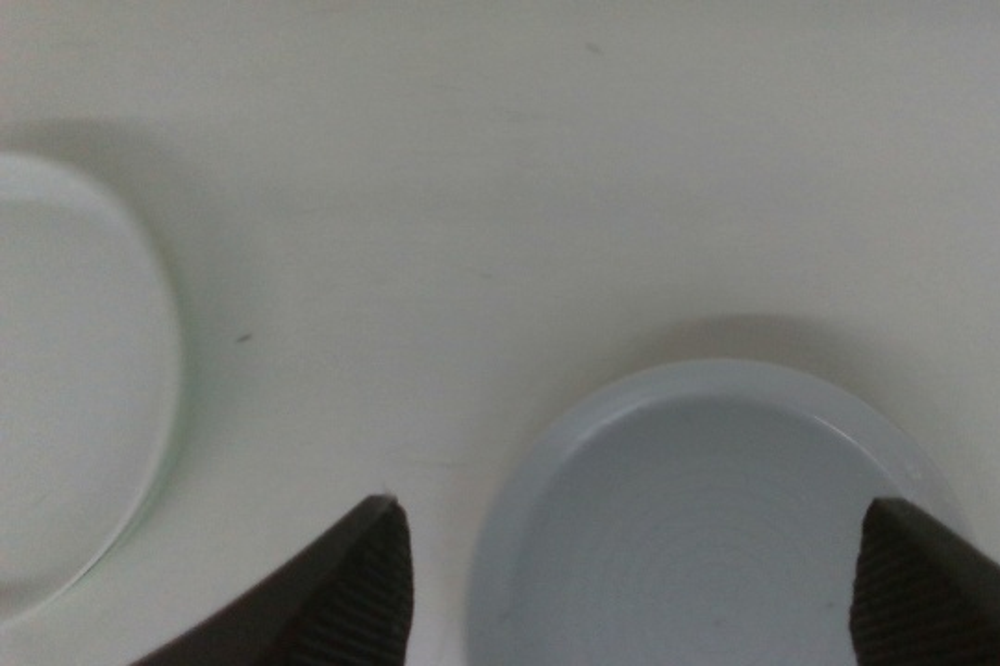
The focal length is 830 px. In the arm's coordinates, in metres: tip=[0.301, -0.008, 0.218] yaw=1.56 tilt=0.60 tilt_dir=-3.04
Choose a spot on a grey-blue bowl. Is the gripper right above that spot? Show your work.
Grey-blue bowl: pixel (713, 509)
Going straight down, the gripper lands at: (649, 553)
Error right in the picture: about 0.025 m
Error up in the picture: about 0.015 m
Picture right, in the arm's axes = (cos(yaw), sin(yaw)) = (cos(1.56), sin(1.56)) = (0.011, 1.000)
Picture up, in the arm's axes = (-sin(yaw), cos(yaw)) = (-1.000, 0.011)
Move = error right * picture right + error up * picture up = 0.025 * (0.011, 1.000) + 0.015 * (-1.000, 0.011) = (-0.015, 0.025) m
Target = tip + move = (0.301, -0.008) + (-0.015, 0.025) = (0.286, 0.017) m
Distance to move = sqrt((-0.015)^2 + 0.025^2) = 0.029 m
Lined up (within 0.02 m)? 0.029 >= 0.02, so no
